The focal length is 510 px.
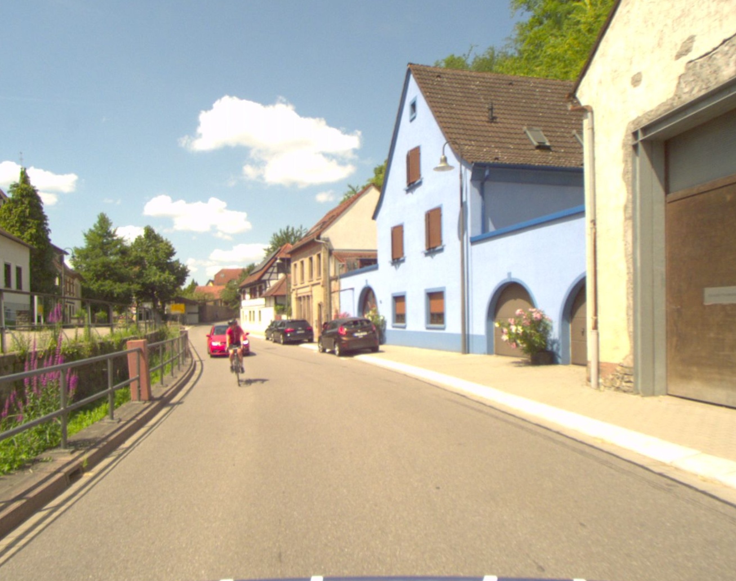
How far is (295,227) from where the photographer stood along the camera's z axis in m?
71.6

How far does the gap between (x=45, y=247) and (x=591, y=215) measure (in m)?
43.5

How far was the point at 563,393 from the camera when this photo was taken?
978 cm

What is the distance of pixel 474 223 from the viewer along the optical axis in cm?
1745

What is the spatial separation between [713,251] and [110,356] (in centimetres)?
1181

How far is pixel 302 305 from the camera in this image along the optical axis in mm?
41454

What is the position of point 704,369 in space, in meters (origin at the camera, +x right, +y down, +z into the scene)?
(4.68, 1.14, 7.71)

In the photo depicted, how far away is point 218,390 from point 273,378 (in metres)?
2.45

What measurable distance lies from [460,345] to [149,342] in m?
10.8

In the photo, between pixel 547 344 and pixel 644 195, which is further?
pixel 547 344

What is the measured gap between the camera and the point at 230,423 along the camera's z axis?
26.4 ft

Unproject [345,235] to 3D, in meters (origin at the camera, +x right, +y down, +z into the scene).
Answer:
(-1.77, -3.67, 35.21)

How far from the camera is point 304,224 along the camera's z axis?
243ft

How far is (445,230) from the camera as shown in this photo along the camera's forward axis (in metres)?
19.1

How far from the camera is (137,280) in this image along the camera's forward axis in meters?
67.9

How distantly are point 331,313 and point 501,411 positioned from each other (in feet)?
83.1

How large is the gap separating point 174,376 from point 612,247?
11.2 m

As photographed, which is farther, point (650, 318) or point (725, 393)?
point (650, 318)

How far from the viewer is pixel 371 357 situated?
1914 centimetres

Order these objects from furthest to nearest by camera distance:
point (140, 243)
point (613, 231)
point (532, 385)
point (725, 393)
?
1. point (140, 243)
2. point (532, 385)
3. point (613, 231)
4. point (725, 393)

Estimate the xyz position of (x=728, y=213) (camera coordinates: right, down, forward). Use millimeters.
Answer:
(4725, -1002, 7422)

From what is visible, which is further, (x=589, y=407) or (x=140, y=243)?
(x=140, y=243)

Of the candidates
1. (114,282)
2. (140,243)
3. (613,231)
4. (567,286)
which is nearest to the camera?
(613,231)
